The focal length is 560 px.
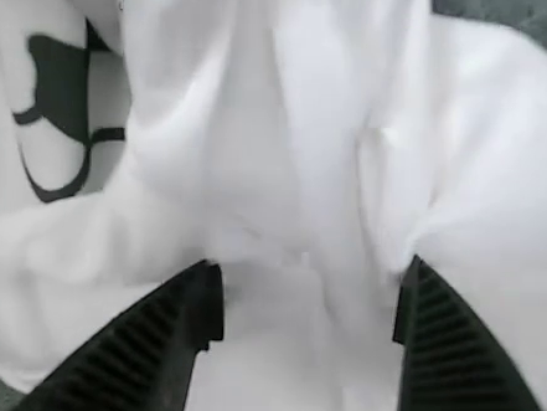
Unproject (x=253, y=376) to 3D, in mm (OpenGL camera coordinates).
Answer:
(-5, -47, -153)

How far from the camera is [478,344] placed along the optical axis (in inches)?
4.02

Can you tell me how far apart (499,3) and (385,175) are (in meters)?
0.040

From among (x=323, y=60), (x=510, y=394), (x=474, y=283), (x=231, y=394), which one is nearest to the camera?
(x=510, y=394)

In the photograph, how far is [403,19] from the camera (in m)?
0.109

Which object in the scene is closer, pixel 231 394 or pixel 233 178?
pixel 233 178

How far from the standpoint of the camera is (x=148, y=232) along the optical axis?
0.427 ft

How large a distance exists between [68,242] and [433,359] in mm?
84

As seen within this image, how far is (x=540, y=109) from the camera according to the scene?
0.389ft

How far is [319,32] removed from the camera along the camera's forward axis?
0.357 ft

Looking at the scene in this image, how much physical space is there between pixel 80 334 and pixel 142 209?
0.040 metres

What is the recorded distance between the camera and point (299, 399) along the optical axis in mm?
157

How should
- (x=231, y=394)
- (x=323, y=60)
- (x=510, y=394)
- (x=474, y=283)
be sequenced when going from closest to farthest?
(x=510, y=394)
(x=323, y=60)
(x=474, y=283)
(x=231, y=394)

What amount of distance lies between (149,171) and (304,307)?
0.052m

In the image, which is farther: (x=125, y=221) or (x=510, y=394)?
(x=125, y=221)

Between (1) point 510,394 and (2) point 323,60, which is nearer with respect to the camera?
(1) point 510,394

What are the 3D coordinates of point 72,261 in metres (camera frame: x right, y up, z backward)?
(-0.048, -0.013, -0.132)

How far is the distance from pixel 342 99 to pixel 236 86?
0.070ft

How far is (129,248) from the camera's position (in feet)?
0.434

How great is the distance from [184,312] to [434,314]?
0.050 m

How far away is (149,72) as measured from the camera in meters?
0.108

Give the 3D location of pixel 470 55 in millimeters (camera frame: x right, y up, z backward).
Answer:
(39, 30, -117)

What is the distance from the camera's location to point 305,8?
0.351ft
